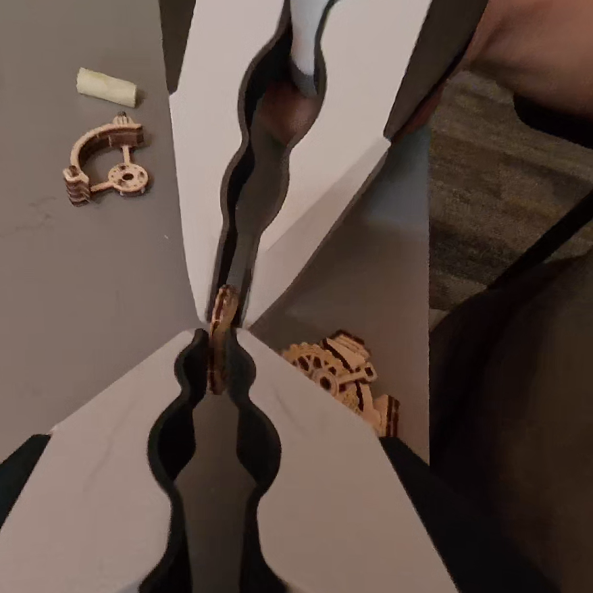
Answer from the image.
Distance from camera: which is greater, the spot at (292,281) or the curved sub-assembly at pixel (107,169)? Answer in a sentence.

Comparing how far the spot at (292,281) and the curved sub-assembly at pixel (107,169) are from the camera, the farther is the curved sub-assembly at pixel (107,169).

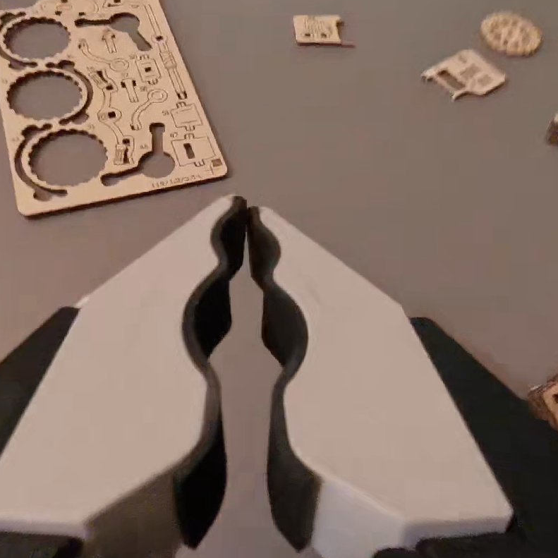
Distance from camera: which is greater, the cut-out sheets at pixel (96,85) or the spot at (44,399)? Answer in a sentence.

Comparing how far the cut-out sheets at pixel (96,85) and the spot at (44,399) are from the camera, the farther is the cut-out sheets at pixel (96,85).

